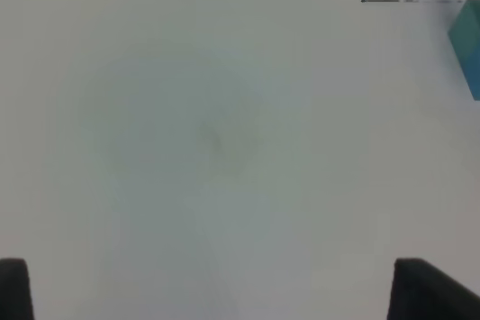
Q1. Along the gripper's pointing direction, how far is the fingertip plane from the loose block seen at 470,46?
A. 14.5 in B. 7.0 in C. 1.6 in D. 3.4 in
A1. A

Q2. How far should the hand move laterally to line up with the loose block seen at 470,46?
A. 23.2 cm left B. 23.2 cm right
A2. B

